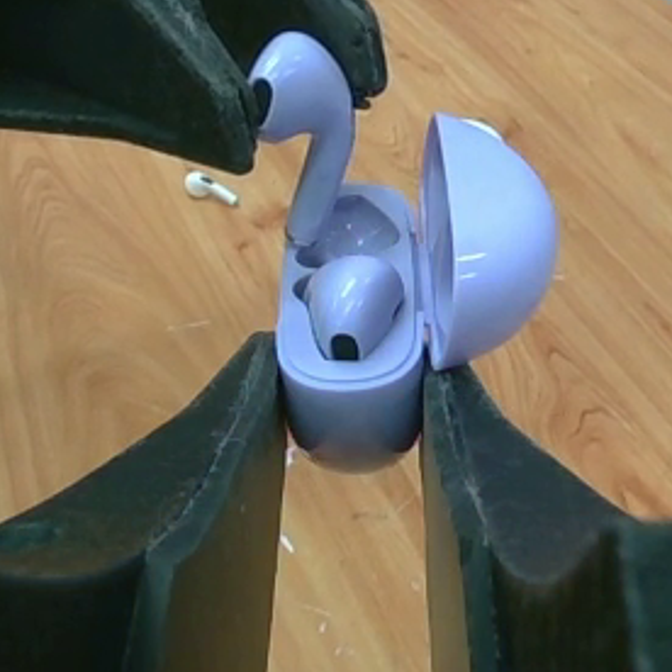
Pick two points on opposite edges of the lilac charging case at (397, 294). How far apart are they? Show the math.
Actual span ~ 4.8 cm
Edges: (288, 412), (523, 158)
Apparent span = sqrt((523 - 288)**2 + (412 - 158)**2) = 346 px
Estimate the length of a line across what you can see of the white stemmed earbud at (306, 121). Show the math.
Actual span ~ 2.9 cm
Edges: (293, 31), (321, 224)
Apparent span = sqrt((321 - 293)**2 + (224 - 31)**2) = 195 px
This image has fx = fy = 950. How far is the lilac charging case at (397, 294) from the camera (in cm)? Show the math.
Depth = focal length * actual span / apparent span = 950 * 4.8 / 346 = 13.2 cm
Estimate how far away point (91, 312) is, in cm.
46.9
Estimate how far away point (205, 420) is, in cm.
10.7
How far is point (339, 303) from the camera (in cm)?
12.6
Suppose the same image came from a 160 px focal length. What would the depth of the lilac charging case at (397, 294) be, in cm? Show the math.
Depth = focal length * actual span / apparent span = 160 * 4.8 / 346 = 2.2 cm
